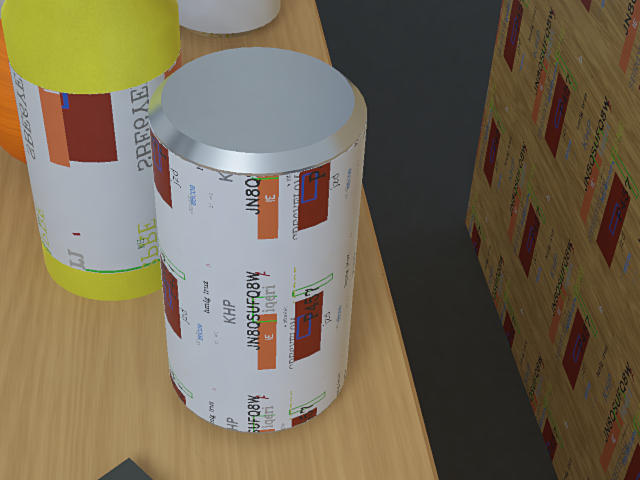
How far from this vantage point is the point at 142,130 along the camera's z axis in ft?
1.22

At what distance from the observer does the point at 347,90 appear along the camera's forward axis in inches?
12.45

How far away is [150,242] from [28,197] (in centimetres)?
9.1

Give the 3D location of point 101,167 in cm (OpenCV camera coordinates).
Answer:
(-7.9, -2.6, 37.3)

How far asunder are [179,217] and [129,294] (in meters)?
0.11

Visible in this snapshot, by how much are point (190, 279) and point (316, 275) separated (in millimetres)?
39

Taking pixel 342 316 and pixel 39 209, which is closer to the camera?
pixel 342 316

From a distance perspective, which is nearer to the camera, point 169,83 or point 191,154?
point 191,154

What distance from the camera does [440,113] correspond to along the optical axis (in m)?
1.82

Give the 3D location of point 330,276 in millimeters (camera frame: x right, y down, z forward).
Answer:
(3, 12, 329)

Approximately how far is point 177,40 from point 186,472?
0.15 m

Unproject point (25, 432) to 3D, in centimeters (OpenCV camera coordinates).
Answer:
(-10.4, 6.8, 36.5)

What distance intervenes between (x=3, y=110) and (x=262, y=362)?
0.18m

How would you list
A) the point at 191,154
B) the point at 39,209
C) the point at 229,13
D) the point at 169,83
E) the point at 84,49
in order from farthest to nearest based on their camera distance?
the point at 229,13
the point at 39,209
the point at 84,49
the point at 169,83
the point at 191,154

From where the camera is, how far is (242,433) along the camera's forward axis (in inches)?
14.51

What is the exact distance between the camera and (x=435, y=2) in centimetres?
212.6

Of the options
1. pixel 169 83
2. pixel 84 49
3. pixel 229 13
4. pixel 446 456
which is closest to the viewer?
pixel 169 83

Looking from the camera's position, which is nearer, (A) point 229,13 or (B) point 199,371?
(B) point 199,371

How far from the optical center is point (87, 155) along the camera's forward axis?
37.0 centimetres

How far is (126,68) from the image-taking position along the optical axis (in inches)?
13.84

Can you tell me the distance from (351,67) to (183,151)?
1.66 metres

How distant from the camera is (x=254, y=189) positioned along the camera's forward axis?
293 mm

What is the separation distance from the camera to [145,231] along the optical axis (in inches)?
15.72
